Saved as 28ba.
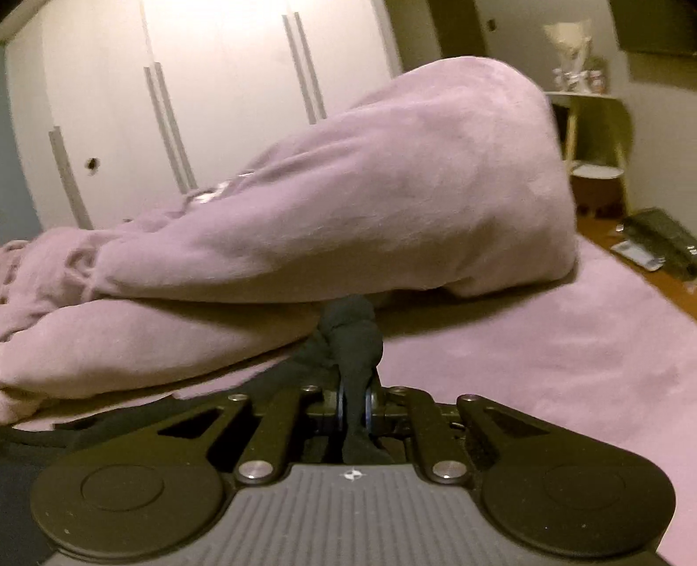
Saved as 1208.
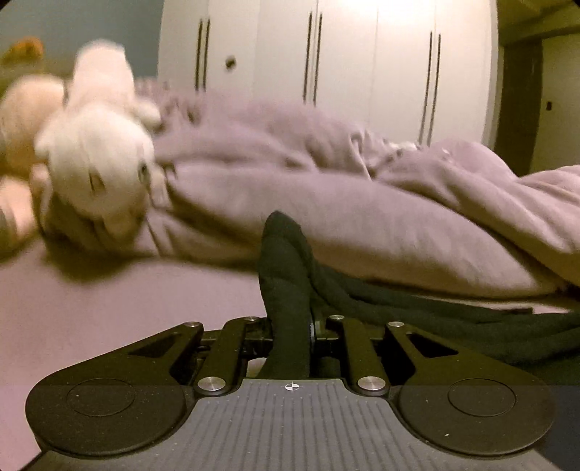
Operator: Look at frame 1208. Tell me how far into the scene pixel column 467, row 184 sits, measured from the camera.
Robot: 332 mm
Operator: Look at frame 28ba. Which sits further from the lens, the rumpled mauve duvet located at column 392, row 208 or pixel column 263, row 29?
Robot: pixel column 263, row 29
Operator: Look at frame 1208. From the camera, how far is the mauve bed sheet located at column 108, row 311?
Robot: 286 mm
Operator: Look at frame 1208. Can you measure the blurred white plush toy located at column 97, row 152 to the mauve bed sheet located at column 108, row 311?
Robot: 203 mm
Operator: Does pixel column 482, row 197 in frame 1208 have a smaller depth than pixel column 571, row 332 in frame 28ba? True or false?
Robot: false
